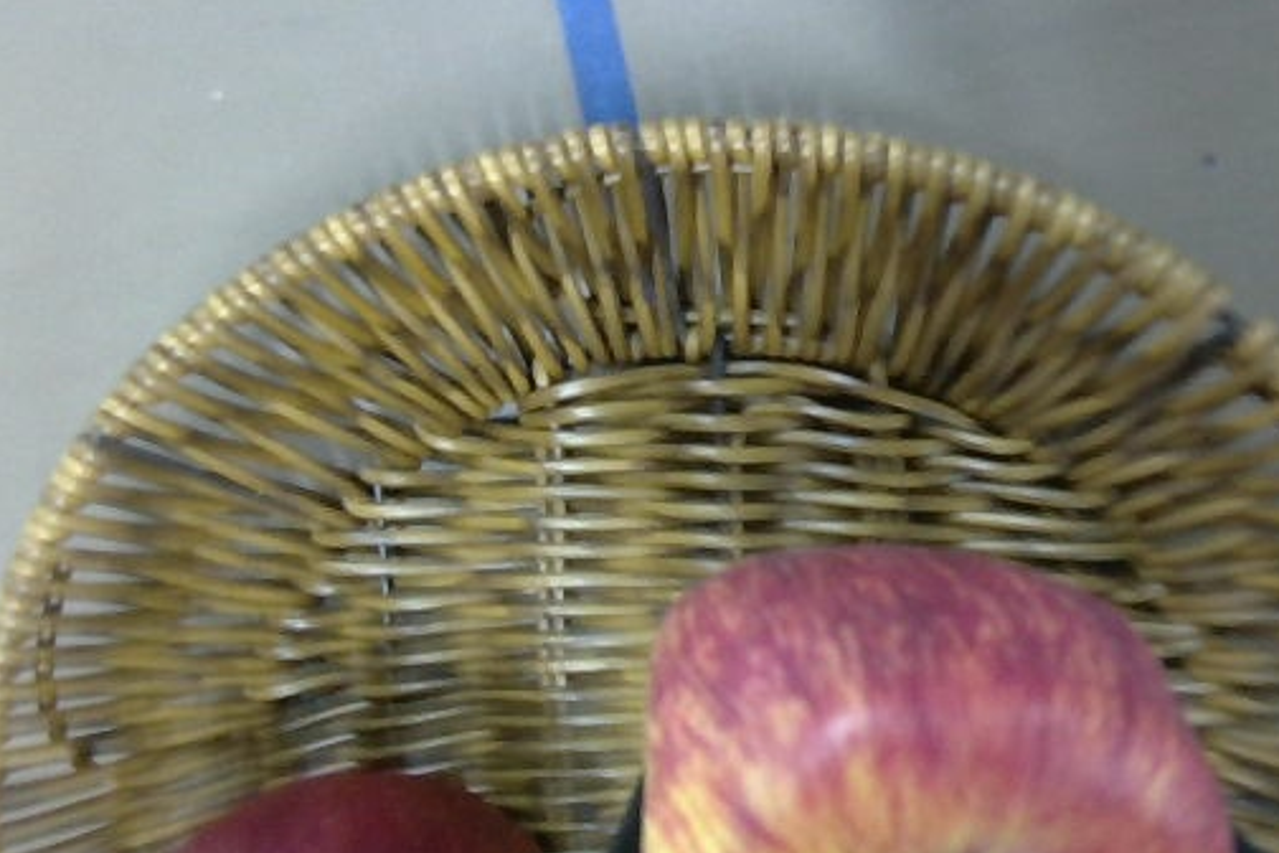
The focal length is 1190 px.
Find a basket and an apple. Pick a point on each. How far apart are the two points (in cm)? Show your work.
Basket: pixel (384, 516), depth ≈ 21.8 cm
Apple: pixel (935, 803), depth ≈ 10.7 cm
Gap in the image plane ≈ 9.1 cm
Depth gap = 21.8 - 10.7 = 11.1 cm
Total distance = sqrt(gap in the image plane^2 + depth gap^2) = sqrt(9.1^2 + 11.1^2) = 14.4 cm
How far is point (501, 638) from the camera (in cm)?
22.2
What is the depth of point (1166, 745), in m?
0.114
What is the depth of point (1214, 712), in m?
0.215
